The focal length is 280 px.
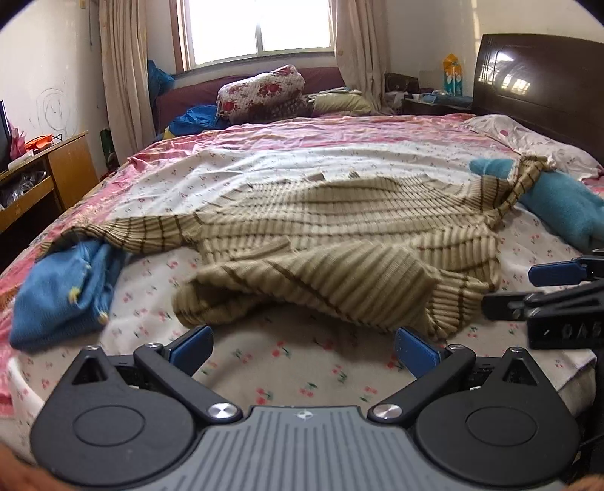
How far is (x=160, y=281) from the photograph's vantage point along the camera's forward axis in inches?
11.68

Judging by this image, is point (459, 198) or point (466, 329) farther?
point (459, 198)

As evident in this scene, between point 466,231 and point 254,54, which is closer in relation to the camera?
point 466,231

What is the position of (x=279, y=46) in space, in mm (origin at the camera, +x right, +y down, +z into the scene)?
(-211, -1916, 1970)

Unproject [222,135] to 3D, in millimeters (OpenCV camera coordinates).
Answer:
(-328, -514, 1033)

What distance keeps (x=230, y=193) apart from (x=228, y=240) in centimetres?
15.0

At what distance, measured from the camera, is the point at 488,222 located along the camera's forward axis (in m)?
0.332

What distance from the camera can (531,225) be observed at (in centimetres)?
35.2

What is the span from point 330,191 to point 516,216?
31.8cm

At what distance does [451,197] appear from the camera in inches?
15.37

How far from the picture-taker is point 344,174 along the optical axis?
55.2cm

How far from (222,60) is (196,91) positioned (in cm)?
40.5

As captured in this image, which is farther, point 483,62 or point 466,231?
point 483,62

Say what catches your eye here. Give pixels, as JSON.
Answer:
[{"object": "bed", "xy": [264, 177]}]

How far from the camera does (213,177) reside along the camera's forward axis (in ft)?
1.847

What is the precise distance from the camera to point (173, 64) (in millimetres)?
1811

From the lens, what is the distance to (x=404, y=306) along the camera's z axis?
7.23 inches

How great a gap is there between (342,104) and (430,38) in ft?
3.668
